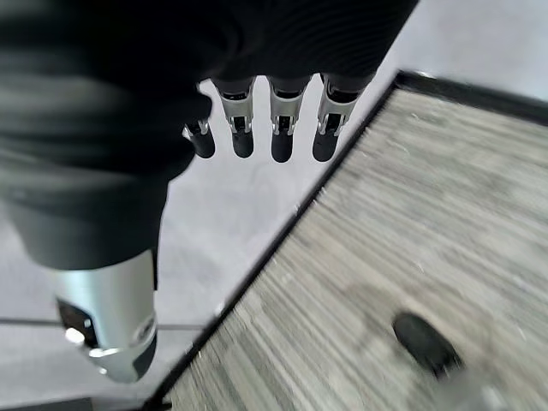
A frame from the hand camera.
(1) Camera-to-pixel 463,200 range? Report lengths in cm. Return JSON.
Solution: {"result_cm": 58.5}
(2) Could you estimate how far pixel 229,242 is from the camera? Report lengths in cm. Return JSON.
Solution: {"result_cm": 69.4}
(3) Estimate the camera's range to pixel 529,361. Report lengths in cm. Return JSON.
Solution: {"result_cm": 46.4}
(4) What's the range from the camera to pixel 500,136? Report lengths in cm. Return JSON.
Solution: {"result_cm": 57.8}
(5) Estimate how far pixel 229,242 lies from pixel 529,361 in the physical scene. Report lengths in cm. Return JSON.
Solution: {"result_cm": 62.7}
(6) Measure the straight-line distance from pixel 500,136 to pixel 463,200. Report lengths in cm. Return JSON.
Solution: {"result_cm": 15.7}
